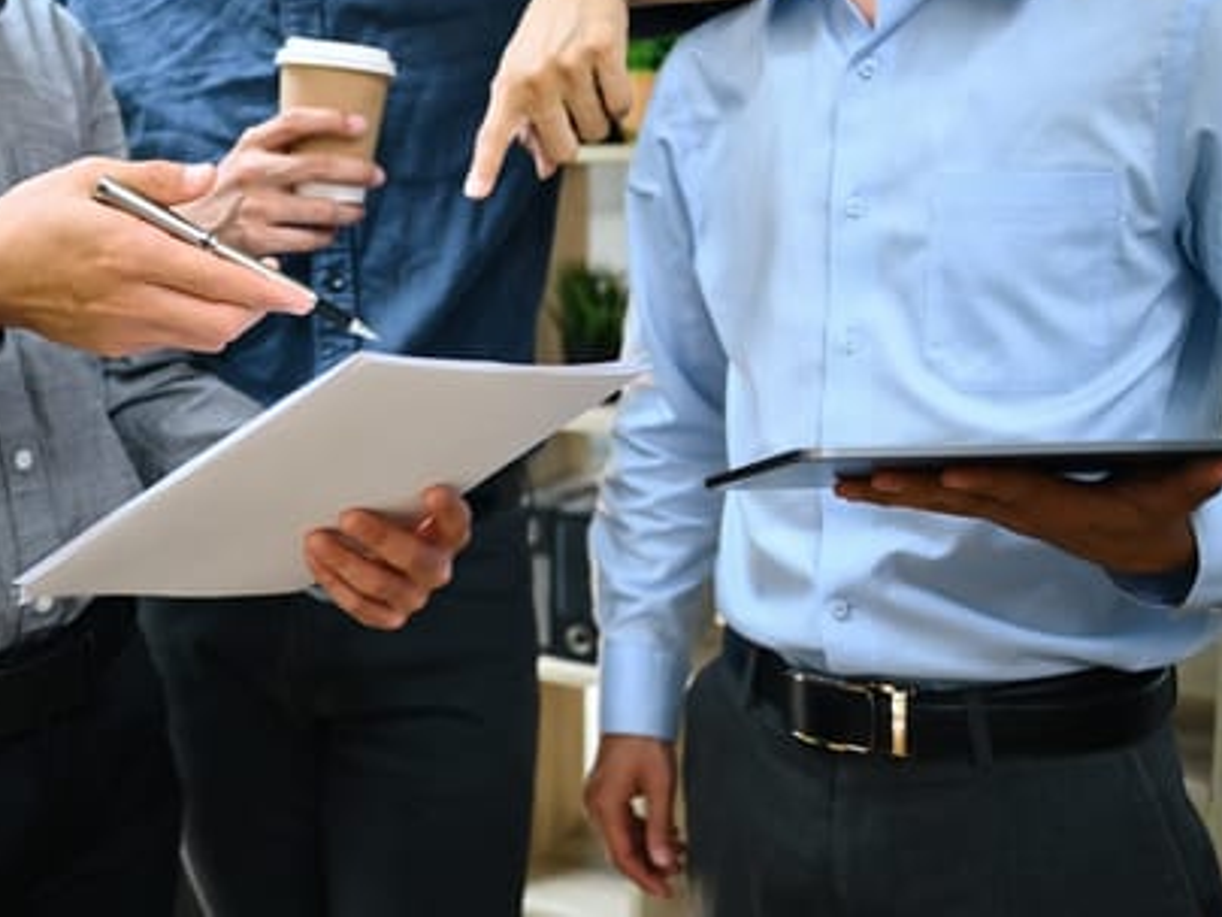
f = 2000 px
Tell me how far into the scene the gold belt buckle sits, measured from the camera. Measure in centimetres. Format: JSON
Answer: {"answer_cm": 93.3}
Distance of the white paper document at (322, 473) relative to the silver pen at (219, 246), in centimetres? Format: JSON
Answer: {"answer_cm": 10.3}
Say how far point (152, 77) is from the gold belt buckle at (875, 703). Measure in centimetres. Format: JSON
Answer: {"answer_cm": 55.4}
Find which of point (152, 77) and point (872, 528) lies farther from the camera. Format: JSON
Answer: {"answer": "point (152, 77)"}
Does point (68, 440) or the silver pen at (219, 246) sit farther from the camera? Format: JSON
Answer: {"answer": "point (68, 440)"}
